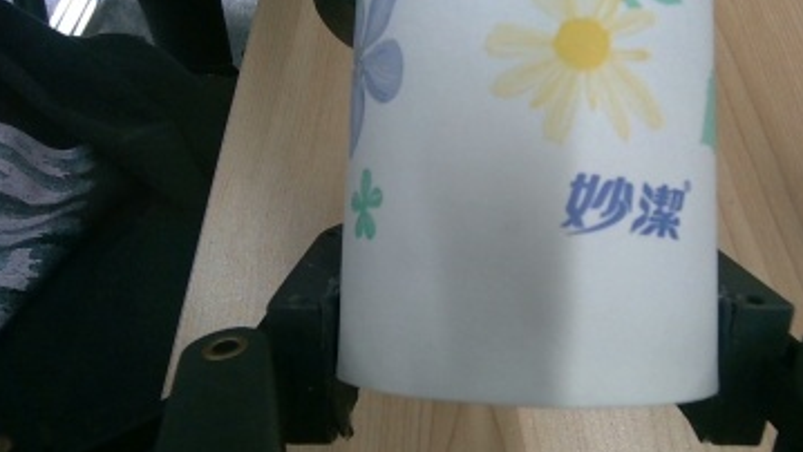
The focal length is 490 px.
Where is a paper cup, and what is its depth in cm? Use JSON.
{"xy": [531, 276], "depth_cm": 5.7}
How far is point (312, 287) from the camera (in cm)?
7.5
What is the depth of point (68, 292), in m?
0.206
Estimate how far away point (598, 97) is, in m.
0.058
